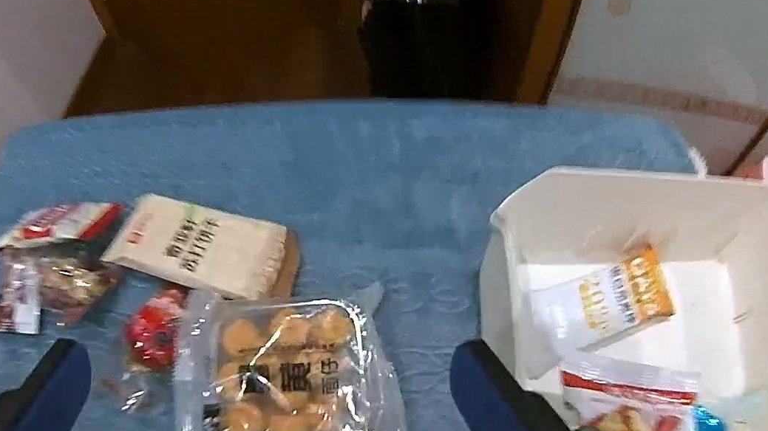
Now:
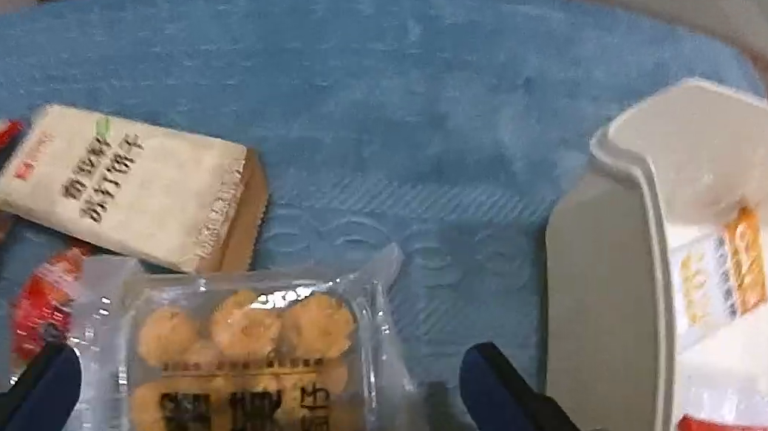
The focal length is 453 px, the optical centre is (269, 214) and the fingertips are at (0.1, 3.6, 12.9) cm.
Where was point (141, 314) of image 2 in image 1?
[224, 324]
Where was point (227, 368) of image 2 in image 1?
[279, 350]
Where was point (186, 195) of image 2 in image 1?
[248, 256]
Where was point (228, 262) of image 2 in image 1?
[277, 294]
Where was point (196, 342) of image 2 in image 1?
[259, 337]
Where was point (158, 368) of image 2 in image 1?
[236, 353]
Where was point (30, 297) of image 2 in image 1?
[146, 318]
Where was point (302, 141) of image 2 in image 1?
[321, 223]
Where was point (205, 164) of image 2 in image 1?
[260, 237]
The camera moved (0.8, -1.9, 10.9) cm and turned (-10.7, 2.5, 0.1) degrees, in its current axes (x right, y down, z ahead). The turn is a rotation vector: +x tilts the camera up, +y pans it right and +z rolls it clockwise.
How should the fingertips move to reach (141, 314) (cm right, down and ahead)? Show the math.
Same point in image 1: (224, 324)
Lens distortion: small
Without the rotation = (224, 324) rotated by (10.7, -2.5, -0.1) degrees = (205, 238)
Disparity in y = 238 − 314 = -76 px
Pixels from centre = 238 − 214 = 24 px
Depth = (focal length × move down − pixels from centre × move ahead) ÷ disparity = (453 × (-1.9) − 24 × 10.9) ÷ (-76) = (-860.7 − 261.6) ÷ (-76) = -1122.3 ÷ (-76) = 14.8 cm
Right of the camera ≈ -4.3 cm
Down from the camera ≈ 3.4 cm
Offset = (right, down, depth) − fingertips = (-4.3, 3.4, 14.8) − (0.1, 3.6, 12.9) = (-4.4, -0.2, 1.9) cm
Between the fingers? no
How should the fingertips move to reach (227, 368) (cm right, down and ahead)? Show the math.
Same point in image 1: (279, 350)
Lens distortion: small
Without the rotation = (279, 350) rotated by (10.7, -2.5, -0.1) degrees = (259, 262)
Disparity in y = 262 − 368 = -106 px
Pixels from centre = 262 − 214 = 48 px
Depth = (focal length × move down − pixels from centre × move ahead) ÷ disparity = (453 × (-1.9) − 48 × 10.9) ÷ (-106) = (-860.7 − 523.2) ÷ (-106) = -1383.9 ÷ (-106) = 13.1 cm
Right of the camera ≈ -1.2 cm
Down from the camera ≈ 4.6 cm
Offset = (right, down, depth) − fingertips = (-1.2, 4.6, 13.1) − (0.1, 3.6, 12.9) = (-1.3, 1.0, 0.2) cm
Between the fingers? yes
